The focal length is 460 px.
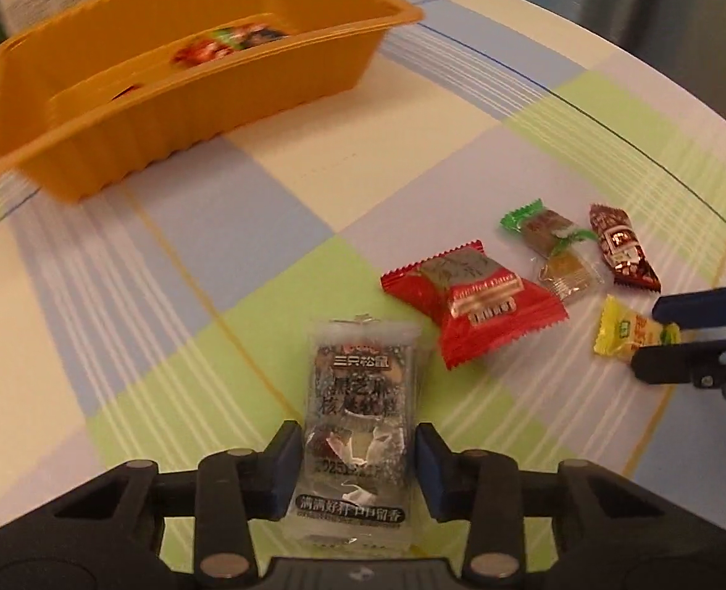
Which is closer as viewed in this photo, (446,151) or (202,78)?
(202,78)

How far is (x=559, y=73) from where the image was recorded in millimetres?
329

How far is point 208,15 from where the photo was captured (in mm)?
338

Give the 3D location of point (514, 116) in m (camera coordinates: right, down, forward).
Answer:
(0.103, -0.122, 0.287)

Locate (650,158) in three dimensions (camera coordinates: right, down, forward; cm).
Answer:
(20.5, -10.0, 27.5)

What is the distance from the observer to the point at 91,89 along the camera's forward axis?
304mm

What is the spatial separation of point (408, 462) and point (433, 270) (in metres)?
0.08

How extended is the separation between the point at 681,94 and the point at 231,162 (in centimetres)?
40.9

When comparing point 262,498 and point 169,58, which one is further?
point 169,58

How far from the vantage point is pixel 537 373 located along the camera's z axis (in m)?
0.18

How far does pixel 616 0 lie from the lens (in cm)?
95.7

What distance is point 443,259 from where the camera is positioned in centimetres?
18.6

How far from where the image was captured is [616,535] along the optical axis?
0.06 metres

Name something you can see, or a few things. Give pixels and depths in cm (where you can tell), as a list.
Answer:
- yellow candy (635, 330): 18.6 cm
- clear-wrapped black sesame snack (354, 426)
- red packet (475, 305): 16.1 cm

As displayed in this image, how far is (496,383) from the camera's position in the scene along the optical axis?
183 millimetres

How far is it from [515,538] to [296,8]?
0.40 meters

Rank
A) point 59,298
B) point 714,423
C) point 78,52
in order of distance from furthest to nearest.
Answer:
point 78,52 > point 59,298 > point 714,423

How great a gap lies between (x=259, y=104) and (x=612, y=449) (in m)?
0.26
